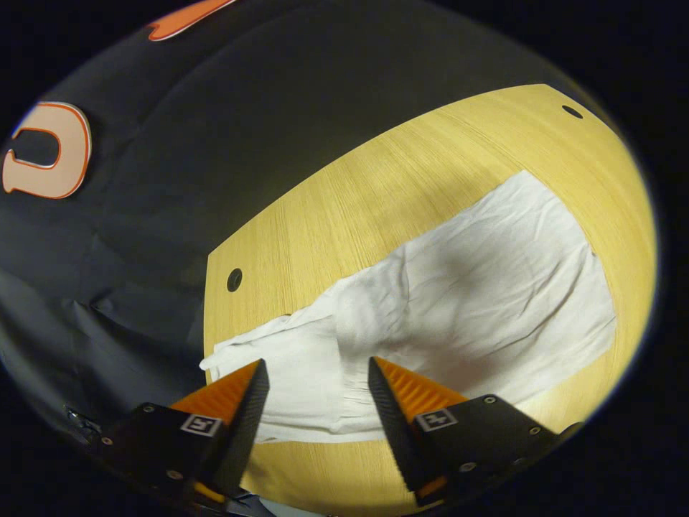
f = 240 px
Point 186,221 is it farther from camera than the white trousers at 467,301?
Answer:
yep
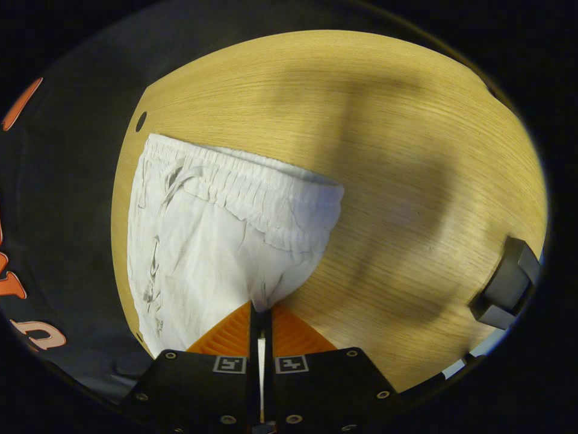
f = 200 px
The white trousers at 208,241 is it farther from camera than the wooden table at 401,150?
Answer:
yep
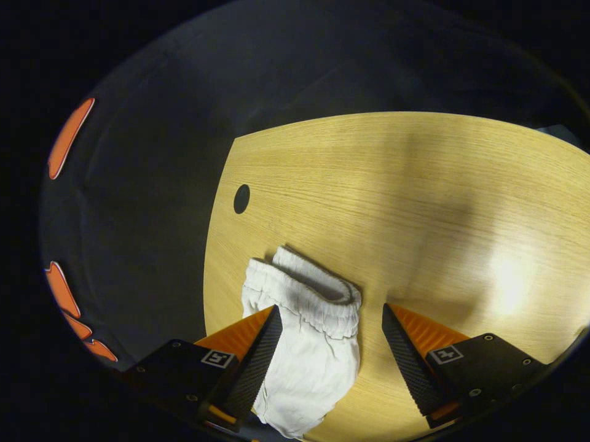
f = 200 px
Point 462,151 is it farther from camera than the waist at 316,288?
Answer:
nope
